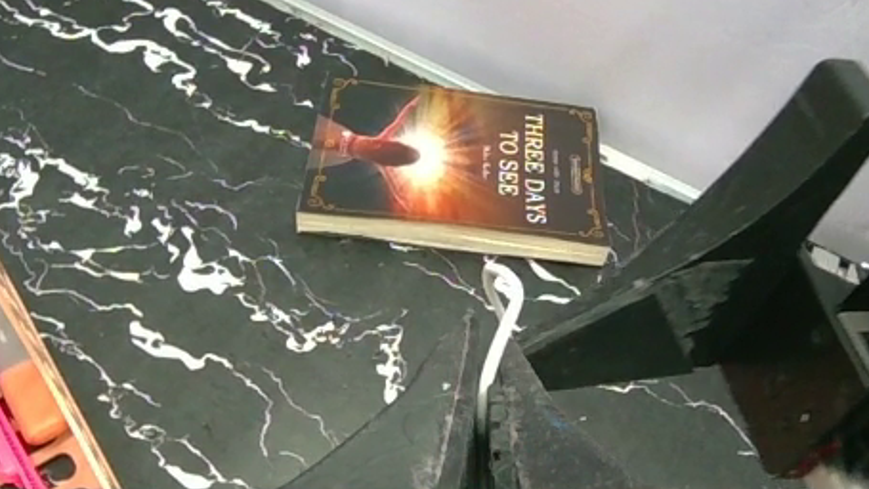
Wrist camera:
physical length of the book	0.21 meters
